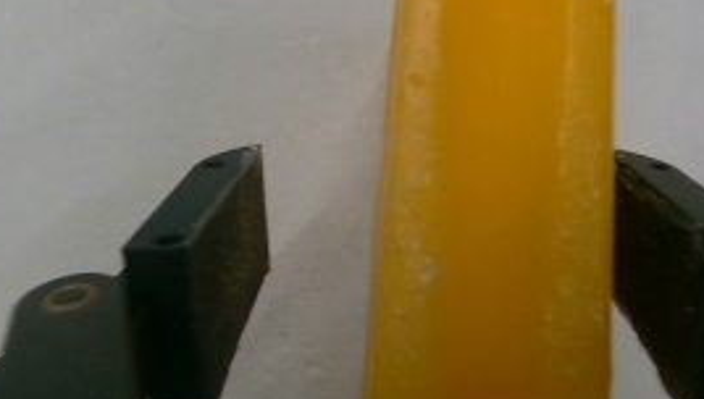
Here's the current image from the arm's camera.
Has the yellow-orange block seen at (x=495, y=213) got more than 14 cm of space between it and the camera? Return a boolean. false
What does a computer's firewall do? Filters network traffic
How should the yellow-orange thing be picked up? Center the open jaws around it, then close them gently on its two long sides.
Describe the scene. A long yellow-orange object with a scuffed, slightly shiny surface runs up and out of the top of the view. Dark gripper jaws are on either side of it, and the background is a plain, pale grey-white surface.
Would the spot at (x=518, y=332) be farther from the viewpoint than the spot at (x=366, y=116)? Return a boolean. false
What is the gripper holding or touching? It doesn't have a grip on anything yet, as there is a clear gap by the left jaw, though the right jaw looks close to or against the yellow-orange object.
